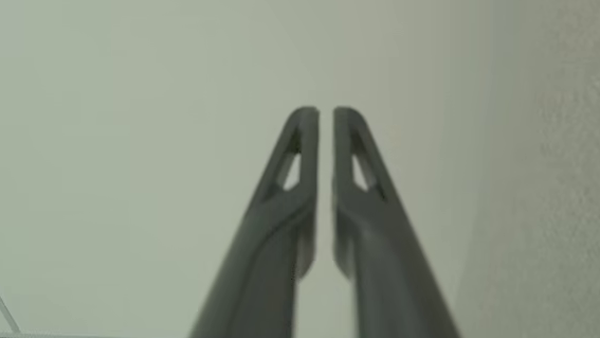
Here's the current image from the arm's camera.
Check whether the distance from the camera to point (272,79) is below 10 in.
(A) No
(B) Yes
A
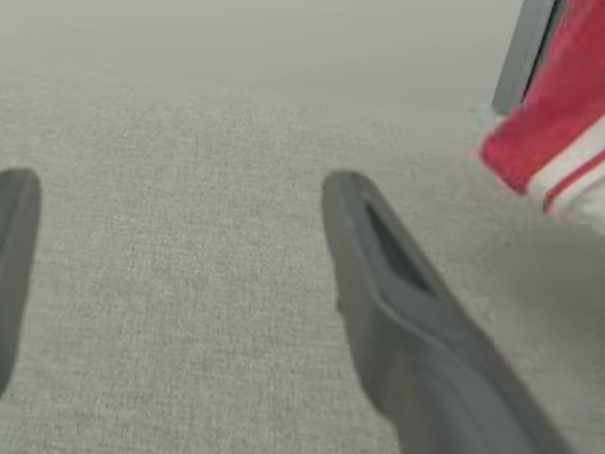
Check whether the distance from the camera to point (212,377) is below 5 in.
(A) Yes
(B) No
B
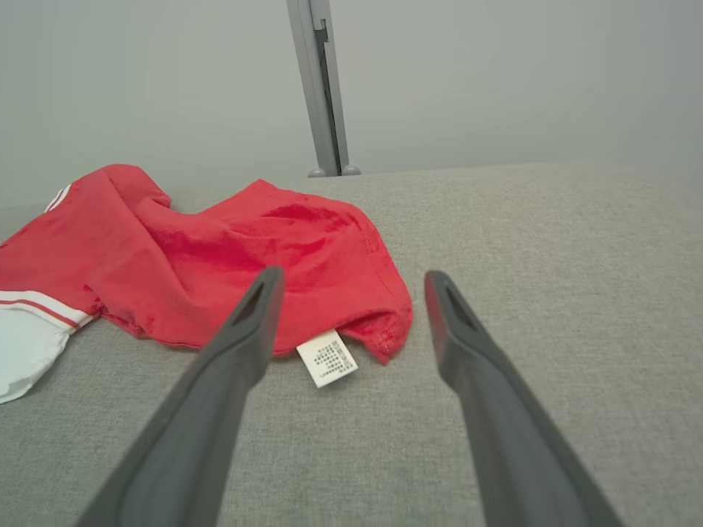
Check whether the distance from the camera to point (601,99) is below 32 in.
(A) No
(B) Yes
B
